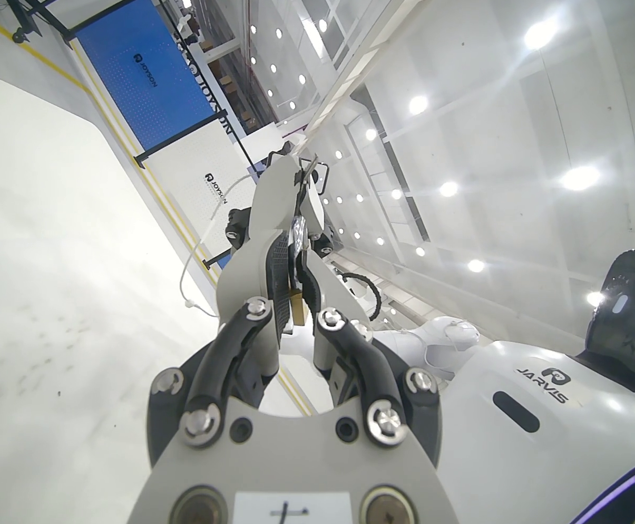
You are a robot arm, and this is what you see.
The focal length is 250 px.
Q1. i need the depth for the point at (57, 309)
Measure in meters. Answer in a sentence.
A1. The depth is 0.23 m.

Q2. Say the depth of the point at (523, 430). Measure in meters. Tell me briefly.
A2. Roughly 0.34 m.

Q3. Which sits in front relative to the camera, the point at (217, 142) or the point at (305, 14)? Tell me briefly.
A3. Should be the point at (217, 142).

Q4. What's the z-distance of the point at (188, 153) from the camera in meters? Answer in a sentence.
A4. It's roughly 2.83 m from the lens.

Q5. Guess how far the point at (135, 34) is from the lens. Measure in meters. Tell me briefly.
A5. Somewhere near 2.36 m.

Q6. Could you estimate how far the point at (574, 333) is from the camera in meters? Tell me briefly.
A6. About 3.95 m from the camera.

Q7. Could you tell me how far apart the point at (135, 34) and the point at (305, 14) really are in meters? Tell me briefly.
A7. Roughly 3.75 m.

